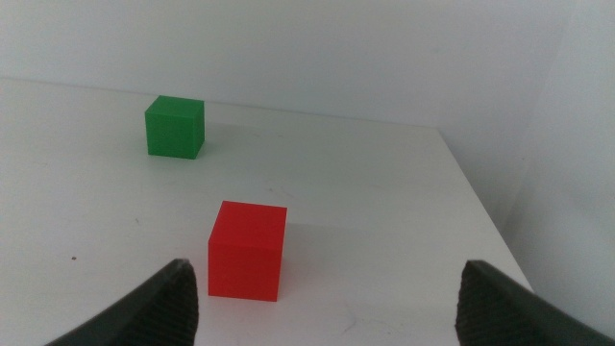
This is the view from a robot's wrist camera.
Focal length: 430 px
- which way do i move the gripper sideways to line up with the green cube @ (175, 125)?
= left
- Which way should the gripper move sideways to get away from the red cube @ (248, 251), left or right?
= right
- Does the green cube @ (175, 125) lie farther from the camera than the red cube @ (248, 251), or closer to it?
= farther
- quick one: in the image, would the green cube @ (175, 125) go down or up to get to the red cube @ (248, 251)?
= down
